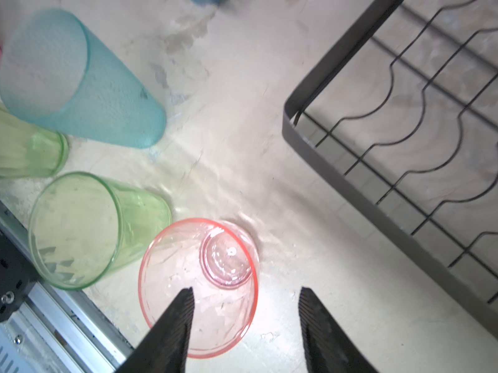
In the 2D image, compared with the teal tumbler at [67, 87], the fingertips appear lower.
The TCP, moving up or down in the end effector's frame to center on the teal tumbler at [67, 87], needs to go 3.1 in up.
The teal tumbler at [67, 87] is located 7.0 in from the end effector's fingertips.
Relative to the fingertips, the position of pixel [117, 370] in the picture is lower.
